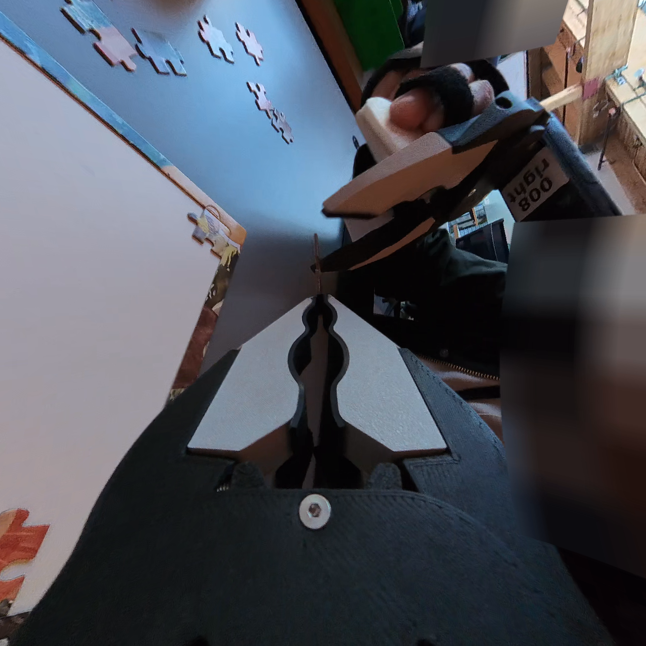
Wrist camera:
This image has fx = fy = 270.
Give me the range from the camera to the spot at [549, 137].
6.8 inches
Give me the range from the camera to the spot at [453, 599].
1.6 inches
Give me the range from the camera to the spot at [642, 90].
165.3 inches
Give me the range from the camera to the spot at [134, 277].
7.5 inches
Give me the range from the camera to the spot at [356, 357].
3.6 inches
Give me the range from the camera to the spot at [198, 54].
10.9 inches
